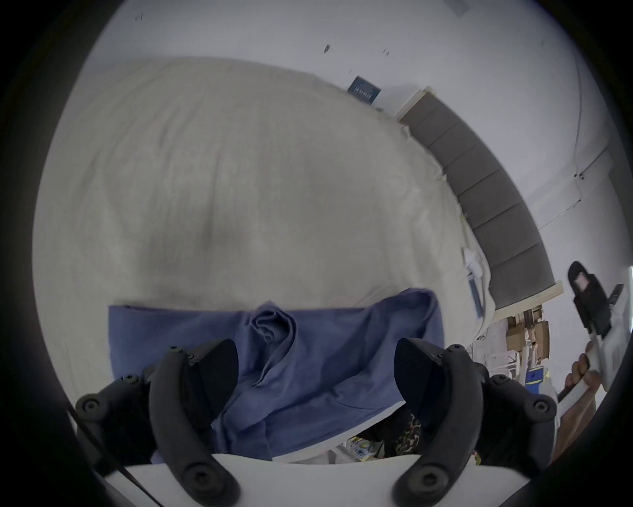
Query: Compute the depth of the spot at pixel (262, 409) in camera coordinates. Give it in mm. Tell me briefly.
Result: Around 126 mm.
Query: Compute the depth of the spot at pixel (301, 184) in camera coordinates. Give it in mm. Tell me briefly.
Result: Around 273 mm.
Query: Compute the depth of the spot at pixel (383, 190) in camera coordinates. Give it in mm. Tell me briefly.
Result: Around 385 mm.
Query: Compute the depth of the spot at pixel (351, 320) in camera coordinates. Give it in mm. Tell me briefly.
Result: Around 202 mm.
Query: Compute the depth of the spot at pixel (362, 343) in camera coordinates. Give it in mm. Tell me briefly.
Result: Around 193 mm.
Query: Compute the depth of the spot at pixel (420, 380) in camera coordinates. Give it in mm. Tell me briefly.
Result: Around 65 mm.
